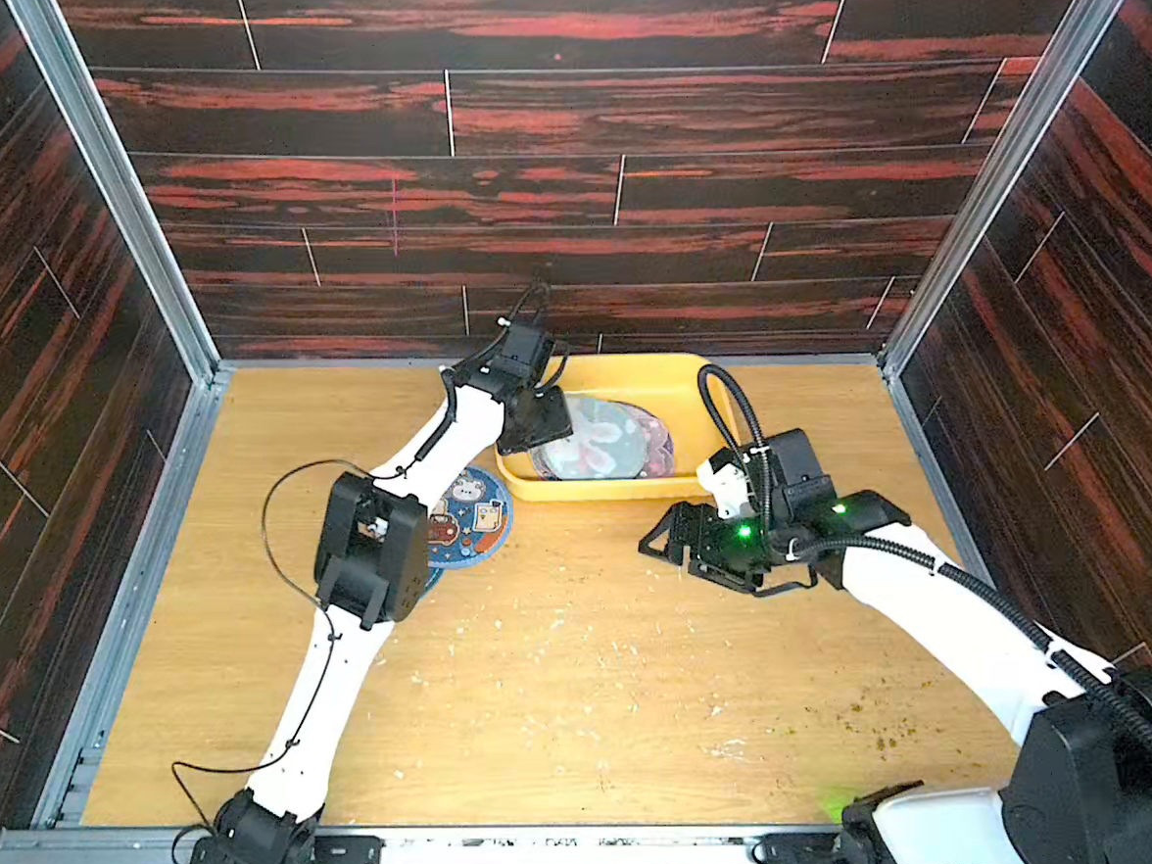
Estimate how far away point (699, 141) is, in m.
0.933
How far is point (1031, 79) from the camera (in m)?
0.886
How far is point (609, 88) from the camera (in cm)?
87.2
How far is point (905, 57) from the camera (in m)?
0.858
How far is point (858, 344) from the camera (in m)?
1.232
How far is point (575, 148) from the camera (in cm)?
93.3
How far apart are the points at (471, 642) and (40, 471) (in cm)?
54.8
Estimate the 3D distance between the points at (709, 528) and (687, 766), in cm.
28.8
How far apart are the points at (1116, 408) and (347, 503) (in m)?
0.831
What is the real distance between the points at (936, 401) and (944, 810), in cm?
74.1
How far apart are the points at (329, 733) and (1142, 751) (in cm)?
61.6
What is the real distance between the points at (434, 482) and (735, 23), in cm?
62.5
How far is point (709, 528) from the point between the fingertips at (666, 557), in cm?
10.6
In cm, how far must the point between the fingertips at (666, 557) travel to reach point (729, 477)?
12.5
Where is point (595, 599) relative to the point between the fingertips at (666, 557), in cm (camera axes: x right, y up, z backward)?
-7.2, -7.3, -10.6
